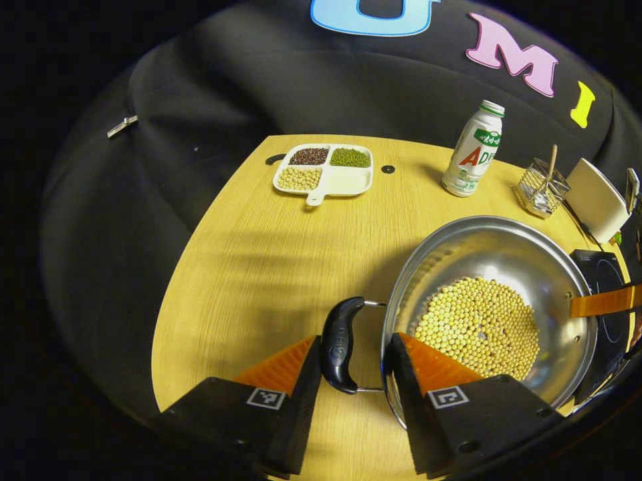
Give the 3D distance separating point (456,198) and the steel pot @ (497,254).
a) 0.164 meters
b) 0.273 meters
Answer: a
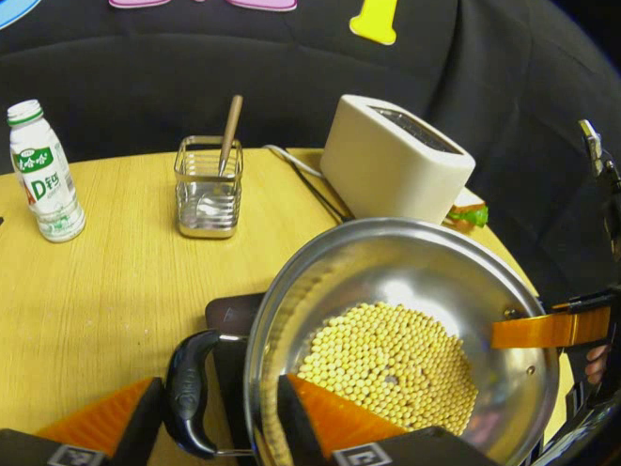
Give the 3D distance separating the wooden table @ (13,333) and point (308,293).
a) 0.601 meters
b) 0.298 meters
c) 0.073 meters
d) 0.148 meters
Answer: b
